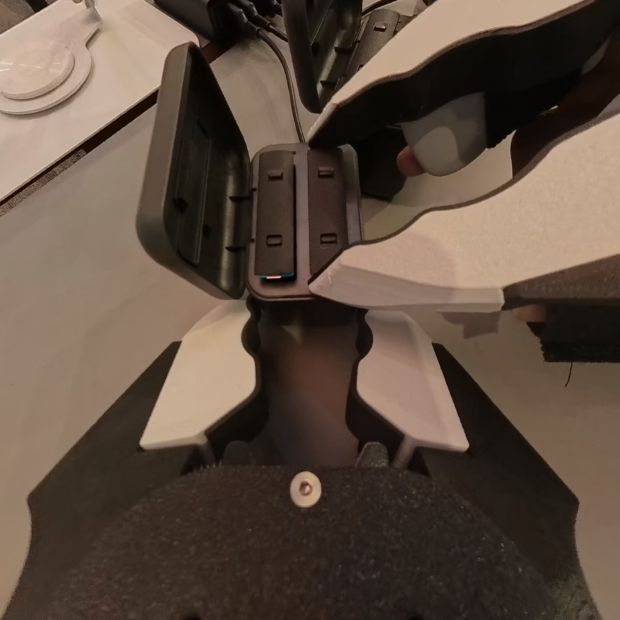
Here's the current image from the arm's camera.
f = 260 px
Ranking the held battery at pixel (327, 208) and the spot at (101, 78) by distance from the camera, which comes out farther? the spot at (101, 78)
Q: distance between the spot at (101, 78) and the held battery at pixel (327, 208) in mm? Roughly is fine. 249 mm
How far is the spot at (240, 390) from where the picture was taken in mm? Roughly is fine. 73 mm
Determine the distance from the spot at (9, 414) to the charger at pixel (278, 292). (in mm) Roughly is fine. 168 mm
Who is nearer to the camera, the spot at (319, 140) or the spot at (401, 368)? the spot at (401, 368)
